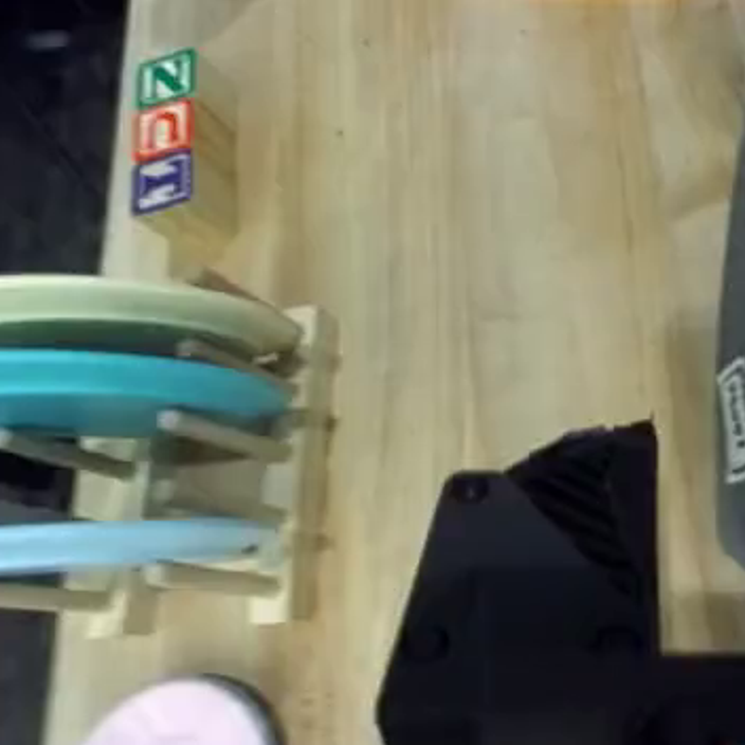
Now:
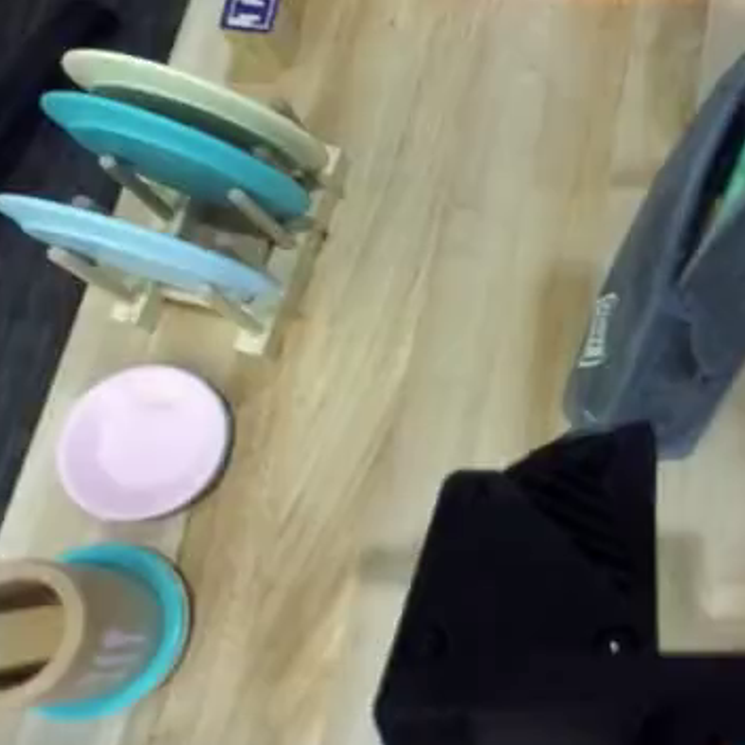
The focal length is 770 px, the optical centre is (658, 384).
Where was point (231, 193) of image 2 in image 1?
[162, 419]
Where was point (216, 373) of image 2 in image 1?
[242, 663]
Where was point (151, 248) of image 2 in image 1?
[30, 550]
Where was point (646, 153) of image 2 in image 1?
[707, 155]
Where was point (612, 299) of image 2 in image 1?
[741, 367]
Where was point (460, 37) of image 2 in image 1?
[423, 114]
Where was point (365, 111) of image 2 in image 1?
[336, 248]
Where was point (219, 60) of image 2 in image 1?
[154, 258]
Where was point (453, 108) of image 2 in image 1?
[442, 202]
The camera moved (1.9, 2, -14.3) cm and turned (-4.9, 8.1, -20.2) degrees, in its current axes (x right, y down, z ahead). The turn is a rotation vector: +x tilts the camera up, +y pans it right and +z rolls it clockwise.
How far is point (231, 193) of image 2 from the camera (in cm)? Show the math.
Match in image 1: (162, 419)
Lens distortion: small
Without the rotation = (162, 419) rotated by (4.9, -8.1, 20.2) degrees = (21, 139)
Disparity in x = 21 - 231 = -210 px
Pixels from centre = 21 - 658 = -637 px
Depth = (focal length * move right - pixels from centre * move ahead) / disparity = (770 * 1.9 - (-637) * (-14.3)) / (-210) = (1463 - 9109.1) / (-210) = -7646.1 / (-210) = 36.4 cm
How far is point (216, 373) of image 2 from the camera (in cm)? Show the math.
Match in image 1: (242, 663)
Lens distortion: small
Without the rotation = (242, 663) rotated by (4.9, -8.1, 20.2) degrees = (33, 424)
Disparity in x = 33 - 216 = -183 px
Pixels from centre = 33 - 658 = -625 px
Depth = (focal length * move right - pixels from centre * move ahead) / disparity = (770 * 1.9 - (-625) * (-14.3)) / (-183) = (1463 - 8937.5) / (-183) = -7474.5 / (-183) = 40.8 cm
